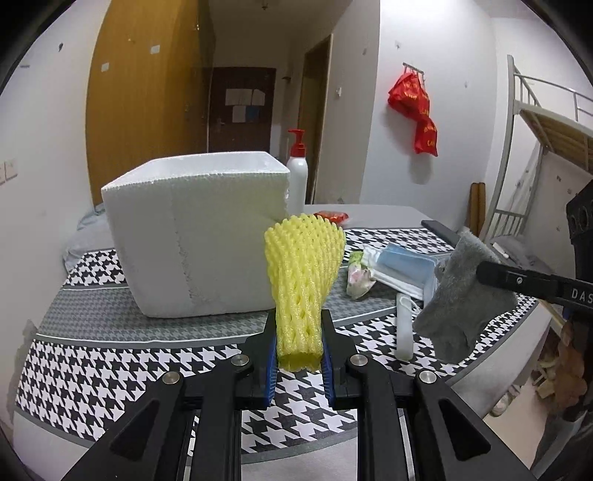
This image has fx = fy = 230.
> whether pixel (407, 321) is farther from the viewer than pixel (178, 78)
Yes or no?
No
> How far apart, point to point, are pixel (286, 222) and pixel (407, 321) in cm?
19.8 cm
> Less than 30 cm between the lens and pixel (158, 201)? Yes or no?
Yes
